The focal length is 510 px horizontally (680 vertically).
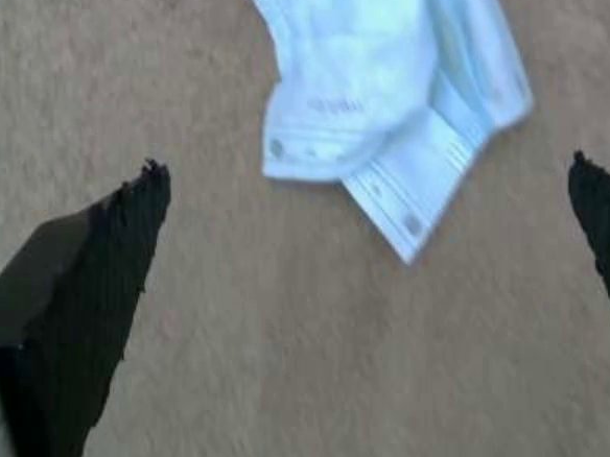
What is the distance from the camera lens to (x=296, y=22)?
8.30 inches

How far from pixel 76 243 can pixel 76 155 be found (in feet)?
0.498

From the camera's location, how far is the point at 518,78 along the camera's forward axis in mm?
195

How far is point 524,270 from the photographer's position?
20.5 centimetres

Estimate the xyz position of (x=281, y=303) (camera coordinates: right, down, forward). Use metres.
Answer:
(-0.009, 0.023, 0.216)

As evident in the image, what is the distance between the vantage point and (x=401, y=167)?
8.12 inches

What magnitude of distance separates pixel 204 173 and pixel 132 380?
7.2cm

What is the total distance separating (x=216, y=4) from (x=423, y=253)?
0.122 meters

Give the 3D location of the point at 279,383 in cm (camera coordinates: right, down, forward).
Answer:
(-1.0, 4.8, 21.5)

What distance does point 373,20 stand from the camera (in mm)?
200

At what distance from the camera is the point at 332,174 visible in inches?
8.06

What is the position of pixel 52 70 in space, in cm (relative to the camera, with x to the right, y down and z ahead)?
(-11.3, -5.4, 23.2)

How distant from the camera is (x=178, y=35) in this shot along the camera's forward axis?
226 millimetres

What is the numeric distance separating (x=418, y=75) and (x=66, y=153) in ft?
0.510

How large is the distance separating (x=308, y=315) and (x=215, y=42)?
0.099m

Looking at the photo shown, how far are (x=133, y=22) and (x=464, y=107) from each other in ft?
0.487

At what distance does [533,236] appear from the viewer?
0.205 metres

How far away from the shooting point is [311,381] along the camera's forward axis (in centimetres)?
21.3
